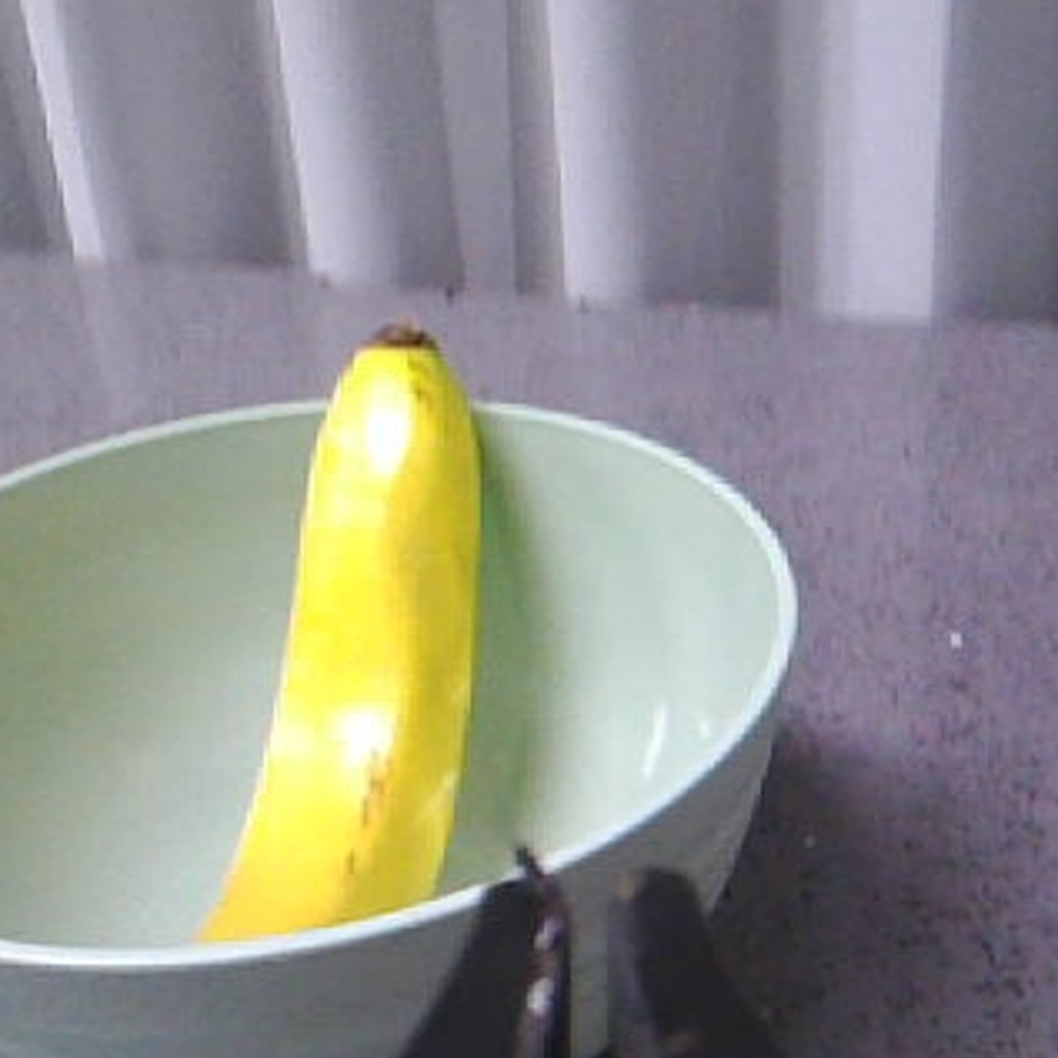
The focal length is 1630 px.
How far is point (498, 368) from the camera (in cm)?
67.1
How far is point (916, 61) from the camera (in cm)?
65.3
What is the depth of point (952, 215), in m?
0.67
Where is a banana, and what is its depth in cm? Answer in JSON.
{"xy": [365, 749], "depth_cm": 33.7}
